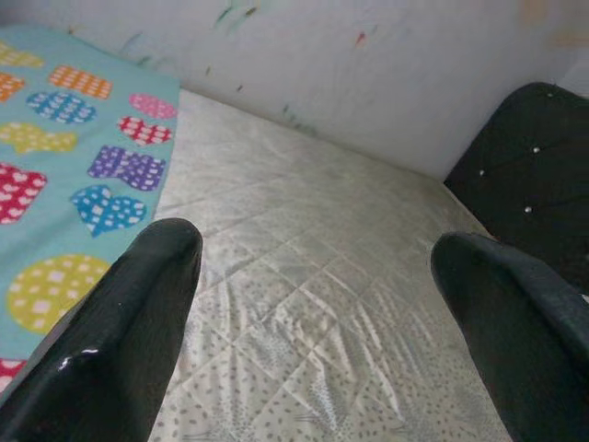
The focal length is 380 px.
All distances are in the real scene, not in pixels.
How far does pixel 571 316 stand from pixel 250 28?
1.366 meters

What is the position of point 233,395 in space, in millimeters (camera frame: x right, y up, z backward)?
(-89, -236, -499)

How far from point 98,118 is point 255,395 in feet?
2.395

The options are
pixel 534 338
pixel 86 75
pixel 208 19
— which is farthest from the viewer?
pixel 208 19

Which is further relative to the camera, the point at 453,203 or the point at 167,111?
the point at 453,203

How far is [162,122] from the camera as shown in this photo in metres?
1.011

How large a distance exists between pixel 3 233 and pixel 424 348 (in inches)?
29.35

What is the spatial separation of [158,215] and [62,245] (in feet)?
0.608

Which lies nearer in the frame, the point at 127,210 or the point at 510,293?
the point at 510,293

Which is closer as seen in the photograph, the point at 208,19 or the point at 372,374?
the point at 372,374

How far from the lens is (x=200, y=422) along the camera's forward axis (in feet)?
1.490

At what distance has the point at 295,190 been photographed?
3.461ft

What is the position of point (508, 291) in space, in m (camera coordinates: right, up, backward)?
(0.041, -0.014, -0.074)

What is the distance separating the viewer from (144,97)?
1066mm

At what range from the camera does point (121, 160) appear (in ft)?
2.599

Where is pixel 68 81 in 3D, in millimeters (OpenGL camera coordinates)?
(-583, 347, -940)

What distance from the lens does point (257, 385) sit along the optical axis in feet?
1.725

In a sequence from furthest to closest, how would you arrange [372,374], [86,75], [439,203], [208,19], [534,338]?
[439,203], [208,19], [86,75], [372,374], [534,338]

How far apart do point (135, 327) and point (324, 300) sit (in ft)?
2.253

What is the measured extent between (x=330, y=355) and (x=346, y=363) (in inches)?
1.16

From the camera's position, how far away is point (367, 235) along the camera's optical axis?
1.031m

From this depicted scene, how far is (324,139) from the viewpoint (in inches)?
60.36

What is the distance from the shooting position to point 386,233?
1091 millimetres
